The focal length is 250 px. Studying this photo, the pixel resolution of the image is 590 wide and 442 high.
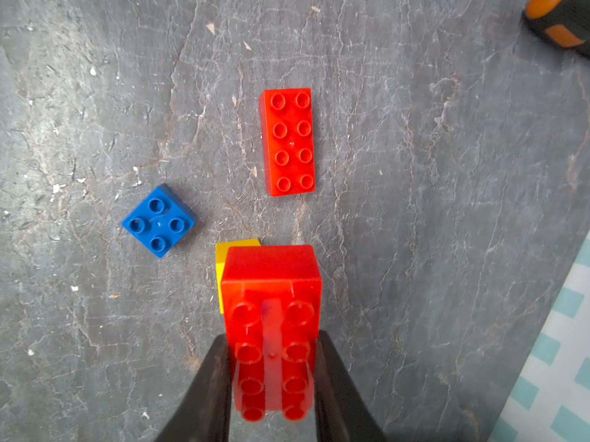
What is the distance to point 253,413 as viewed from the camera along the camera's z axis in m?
0.096

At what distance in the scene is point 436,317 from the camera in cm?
26.9

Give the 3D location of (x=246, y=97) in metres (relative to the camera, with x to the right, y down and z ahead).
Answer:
(-0.034, -0.080, 0.166)

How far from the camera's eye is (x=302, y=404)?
0.320ft

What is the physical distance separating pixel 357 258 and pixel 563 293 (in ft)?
0.924

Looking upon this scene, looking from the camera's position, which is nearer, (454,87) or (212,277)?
(212,277)

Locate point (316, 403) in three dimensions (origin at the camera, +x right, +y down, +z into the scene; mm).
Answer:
(7, 60, 91)

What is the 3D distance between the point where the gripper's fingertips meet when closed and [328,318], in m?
0.141

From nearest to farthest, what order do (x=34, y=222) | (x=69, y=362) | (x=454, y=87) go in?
(x=34, y=222) < (x=69, y=362) < (x=454, y=87)

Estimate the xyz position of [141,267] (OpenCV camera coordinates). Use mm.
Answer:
(-111, 31, 168)

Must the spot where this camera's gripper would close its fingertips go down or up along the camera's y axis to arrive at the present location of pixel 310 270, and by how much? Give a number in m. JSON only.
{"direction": "up", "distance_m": 0.033}

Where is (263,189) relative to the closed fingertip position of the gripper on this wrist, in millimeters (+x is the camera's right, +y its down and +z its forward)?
(-15, -70, 88)

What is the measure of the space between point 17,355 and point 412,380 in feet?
1.127

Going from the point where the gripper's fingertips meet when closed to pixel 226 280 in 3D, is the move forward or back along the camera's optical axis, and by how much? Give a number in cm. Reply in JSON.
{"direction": "back", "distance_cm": 1.8}

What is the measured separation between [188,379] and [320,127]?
0.708 feet

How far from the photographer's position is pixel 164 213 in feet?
0.485

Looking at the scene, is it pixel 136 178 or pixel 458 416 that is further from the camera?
pixel 458 416

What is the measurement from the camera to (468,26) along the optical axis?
0.207 meters

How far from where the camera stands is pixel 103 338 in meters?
0.170

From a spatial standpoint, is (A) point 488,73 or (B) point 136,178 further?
(A) point 488,73

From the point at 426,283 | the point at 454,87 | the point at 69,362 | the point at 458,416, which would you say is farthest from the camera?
the point at 458,416

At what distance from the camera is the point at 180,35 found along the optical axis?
0.145 meters

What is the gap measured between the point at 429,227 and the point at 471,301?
101 mm

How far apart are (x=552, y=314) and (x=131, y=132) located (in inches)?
19.32

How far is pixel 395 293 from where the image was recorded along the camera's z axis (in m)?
0.246

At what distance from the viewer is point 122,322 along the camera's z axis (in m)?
0.172

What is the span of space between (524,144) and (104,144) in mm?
352
